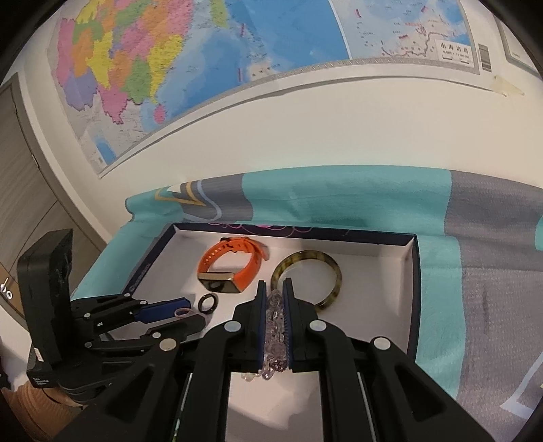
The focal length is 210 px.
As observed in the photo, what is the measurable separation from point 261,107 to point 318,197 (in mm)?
123

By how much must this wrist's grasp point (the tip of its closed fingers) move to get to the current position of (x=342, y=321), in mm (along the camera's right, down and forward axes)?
(51, 29, 13)

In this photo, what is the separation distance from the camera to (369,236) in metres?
0.16

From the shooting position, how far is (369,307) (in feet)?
0.47

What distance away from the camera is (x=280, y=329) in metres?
0.13

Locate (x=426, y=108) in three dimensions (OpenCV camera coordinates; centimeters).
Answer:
(14.4, -11.9, 12.8)

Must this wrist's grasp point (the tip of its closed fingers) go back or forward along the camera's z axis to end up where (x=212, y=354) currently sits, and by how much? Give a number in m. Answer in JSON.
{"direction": "back", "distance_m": 0.071}

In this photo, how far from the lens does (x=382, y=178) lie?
0.19 meters

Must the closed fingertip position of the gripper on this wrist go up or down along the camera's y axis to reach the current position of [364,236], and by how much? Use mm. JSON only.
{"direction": "up", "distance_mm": 35}

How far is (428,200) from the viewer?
17.2cm

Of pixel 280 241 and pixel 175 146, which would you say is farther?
pixel 175 146

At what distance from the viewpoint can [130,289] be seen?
219 mm

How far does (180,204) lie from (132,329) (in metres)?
0.25

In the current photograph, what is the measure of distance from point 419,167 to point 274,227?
0.552 ft

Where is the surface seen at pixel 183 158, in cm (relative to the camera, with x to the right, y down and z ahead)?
(-15.0, -12.8, 31.0)

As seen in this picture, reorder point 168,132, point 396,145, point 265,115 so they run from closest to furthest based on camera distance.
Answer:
point 396,145 < point 265,115 < point 168,132

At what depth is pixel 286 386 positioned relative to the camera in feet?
0.40

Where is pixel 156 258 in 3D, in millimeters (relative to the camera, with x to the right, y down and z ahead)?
(-162, 33, 257)

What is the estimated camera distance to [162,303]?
174 millimetres

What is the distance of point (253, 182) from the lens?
26.4 centimetres

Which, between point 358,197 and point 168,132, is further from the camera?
point 168,132

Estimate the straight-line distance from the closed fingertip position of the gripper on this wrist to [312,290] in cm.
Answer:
5.3

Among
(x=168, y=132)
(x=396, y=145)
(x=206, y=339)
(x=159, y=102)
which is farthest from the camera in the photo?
(x=168, y=132)

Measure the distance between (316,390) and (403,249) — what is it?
129mm

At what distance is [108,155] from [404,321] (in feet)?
2.18

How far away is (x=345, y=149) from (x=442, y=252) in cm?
14.3

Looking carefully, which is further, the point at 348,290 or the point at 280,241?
the point at 280,241
